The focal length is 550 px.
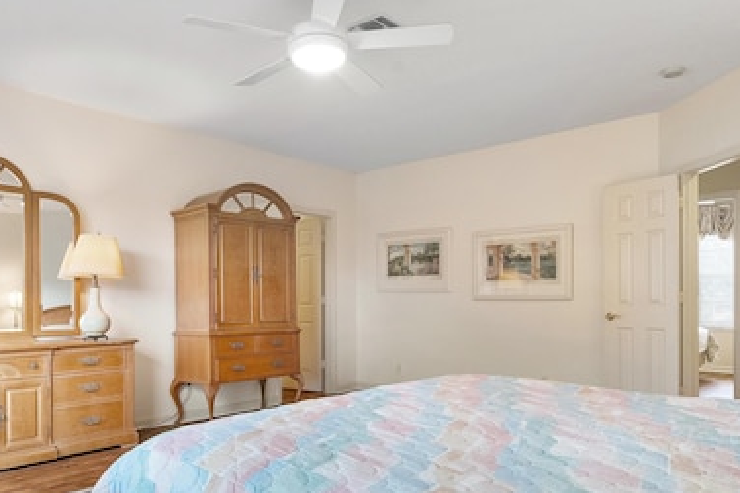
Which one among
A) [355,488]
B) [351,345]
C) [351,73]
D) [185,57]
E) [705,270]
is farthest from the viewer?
[705,270]

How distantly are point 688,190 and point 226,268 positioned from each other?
353 cm

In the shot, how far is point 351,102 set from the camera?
13.4 ft

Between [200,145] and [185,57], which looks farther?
[200,145]

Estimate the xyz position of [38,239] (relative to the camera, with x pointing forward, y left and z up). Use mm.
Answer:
(3644, 2265, 40)

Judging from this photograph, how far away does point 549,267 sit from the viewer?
4.92 m

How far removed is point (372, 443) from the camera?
1398 millimetres

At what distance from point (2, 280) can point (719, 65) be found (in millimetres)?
4739

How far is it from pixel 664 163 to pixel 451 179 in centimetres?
187

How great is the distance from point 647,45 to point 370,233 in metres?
3.38

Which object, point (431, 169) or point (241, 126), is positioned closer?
point (241, 126)

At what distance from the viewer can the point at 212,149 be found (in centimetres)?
481

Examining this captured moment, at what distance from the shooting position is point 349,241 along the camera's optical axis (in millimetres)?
6177

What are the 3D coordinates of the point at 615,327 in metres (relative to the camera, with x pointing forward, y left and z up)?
(4.43, -1.92, -0.66)

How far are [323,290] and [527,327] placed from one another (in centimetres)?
221

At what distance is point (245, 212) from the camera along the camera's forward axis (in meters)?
4.49

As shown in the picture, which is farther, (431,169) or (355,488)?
(431,169)

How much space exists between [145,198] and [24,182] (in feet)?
2.90

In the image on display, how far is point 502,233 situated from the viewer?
5208mm

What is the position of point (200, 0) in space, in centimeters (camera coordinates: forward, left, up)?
(266, 81, 115)

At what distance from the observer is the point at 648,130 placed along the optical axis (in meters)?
4.53

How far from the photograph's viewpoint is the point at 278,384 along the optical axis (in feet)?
16.9

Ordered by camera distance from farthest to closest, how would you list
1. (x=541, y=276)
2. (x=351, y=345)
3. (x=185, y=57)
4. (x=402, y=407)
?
(x=351, y=345) > (x=541, y=276) > (x=185, y=57) > (x=402, y=407)
